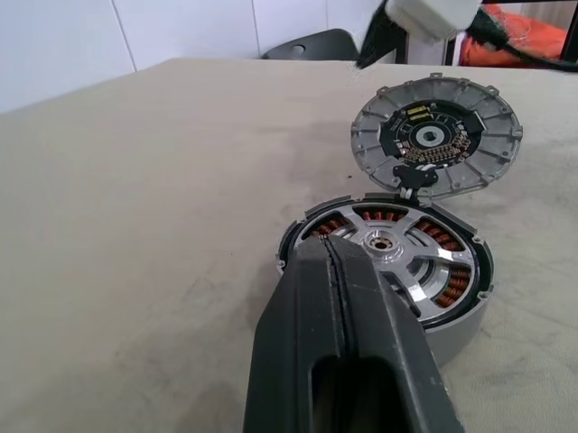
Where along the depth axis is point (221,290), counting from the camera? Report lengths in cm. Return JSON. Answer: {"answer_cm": 18.0}
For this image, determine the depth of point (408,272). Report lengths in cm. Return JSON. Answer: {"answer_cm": 14.5}
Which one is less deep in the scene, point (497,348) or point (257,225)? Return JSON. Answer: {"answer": "point (497,348)"}
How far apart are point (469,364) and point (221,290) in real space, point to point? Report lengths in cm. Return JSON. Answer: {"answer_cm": 11.6}
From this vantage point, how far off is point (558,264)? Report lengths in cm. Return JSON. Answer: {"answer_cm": 17.6}
